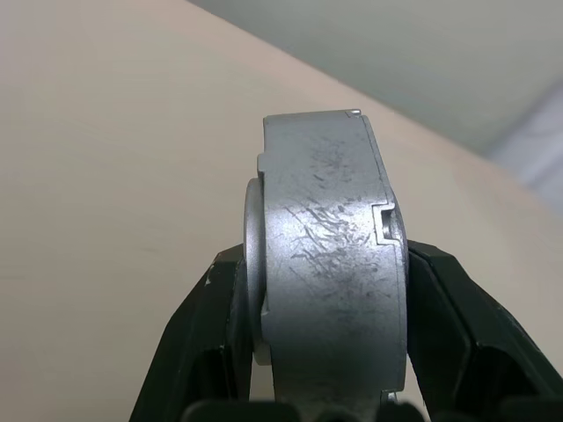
Depth reading at the spot at [304, 337]? Reply in plain English.
Answer:
Maybe 3 in.
What's the range from the camera to the spot at [309, 155]? Reply in plain English.
Answer:
Roughly 4 in from the viewpoint.
If I'm looking through this camera, how far away is the spot at [356, 183]? Reply in plain English.
Answer:
I'd say 3 in.
Report the depth value at the spot at [543, 393]. Reply in plain English.
Answer:
It's roughly 2 in from the lens.
Say how far the spot at [304, 337] is from the spot at [309, 155]. Reply in plain English.
Answer:
~2 in
How far from the camera would you say the spot at [442, 297] is? Reply in plain English.
Answer:
Estimated at 3 in.
